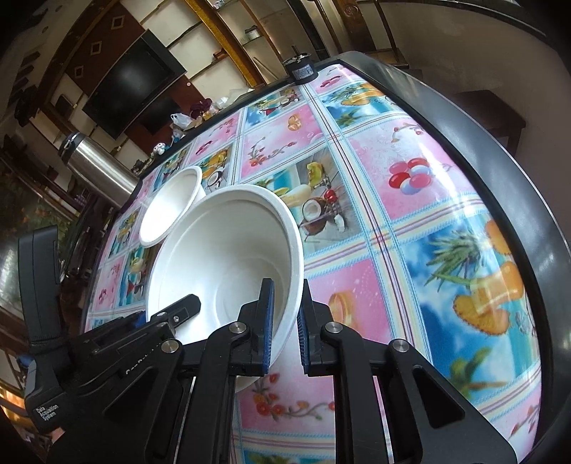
Operator: How far does the spot at [390, 325] lie from the point of view of this shot (meters)?
Robot: 0.121
Operator: Who's closer to the camera, the spot at [385, 348] or the spot at [327, 186]?
Robot: spot at [385, 348]
Operator: How far away from the viewer does the spot at [275, 200] sit (meters)?
Robot: 0.136
